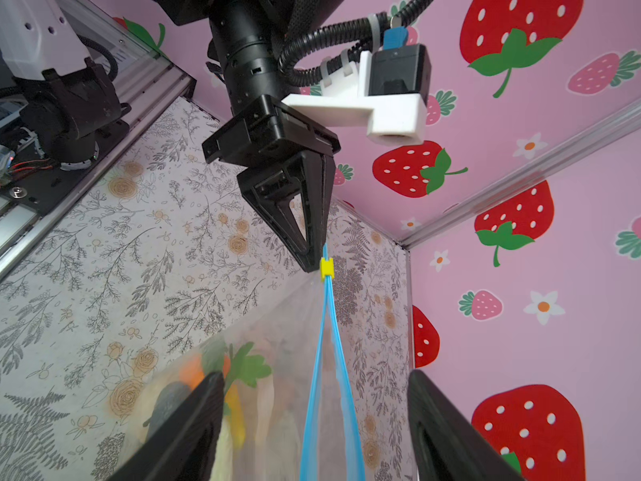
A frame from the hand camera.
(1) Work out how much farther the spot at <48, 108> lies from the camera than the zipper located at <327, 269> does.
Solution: around 11.0 centimeters
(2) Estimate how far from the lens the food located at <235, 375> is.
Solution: around 41.8 centimeters
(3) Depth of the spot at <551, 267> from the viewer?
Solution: around 53.9 centimeters
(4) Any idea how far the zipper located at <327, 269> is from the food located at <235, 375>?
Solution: around 32.5 centimeters
